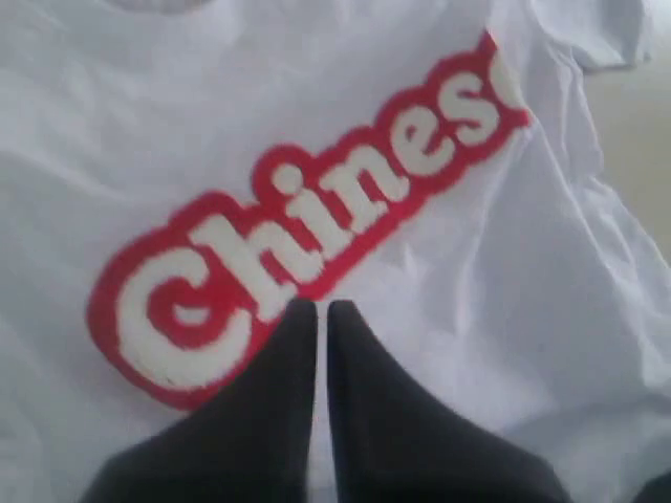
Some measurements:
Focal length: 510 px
| measured depth of the spot at <389, 84> | 0.313m |
| camera range to the spot at <434, 250> | 0.328m |
| which farther the spot at <361, 336> or the spot at <547, 301> | The spot at <547, 301> |
| lens-to-spot at <462, 268> distance | 0.338m |
| Euclidean distance the spot at <361, 336> to the spot at <547, 301> | 0.298m |
